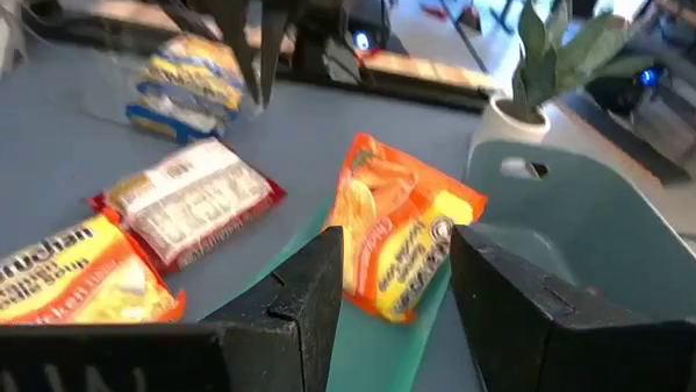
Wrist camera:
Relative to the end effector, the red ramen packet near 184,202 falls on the left.
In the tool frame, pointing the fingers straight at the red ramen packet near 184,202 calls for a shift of 0.177 meters left and 0.082 meters down.
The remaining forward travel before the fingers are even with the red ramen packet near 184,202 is 0.214 meters.
